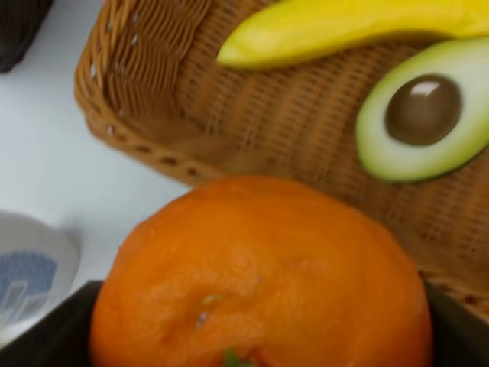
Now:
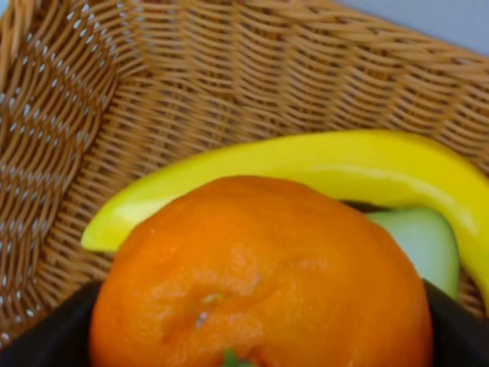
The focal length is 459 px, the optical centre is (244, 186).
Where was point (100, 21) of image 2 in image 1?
out of view
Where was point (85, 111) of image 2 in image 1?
out of view
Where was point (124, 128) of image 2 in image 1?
out of view
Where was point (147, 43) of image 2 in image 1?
out of view
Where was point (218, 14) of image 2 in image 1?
out of view
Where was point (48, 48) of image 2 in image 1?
out of view
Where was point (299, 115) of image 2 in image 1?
out of view
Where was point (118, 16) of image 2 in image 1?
out of view
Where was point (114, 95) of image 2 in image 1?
out of view
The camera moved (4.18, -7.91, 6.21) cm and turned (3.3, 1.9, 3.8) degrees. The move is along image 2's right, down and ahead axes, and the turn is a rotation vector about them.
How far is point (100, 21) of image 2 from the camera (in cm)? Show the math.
Match in image 1: out of view, so can't triangulate
Depth by eye ≈ 20.8 cm
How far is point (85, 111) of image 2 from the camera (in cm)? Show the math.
Match in image 1: out of view, so can't triangulate
Depth by eye ≈ 22.4 cm
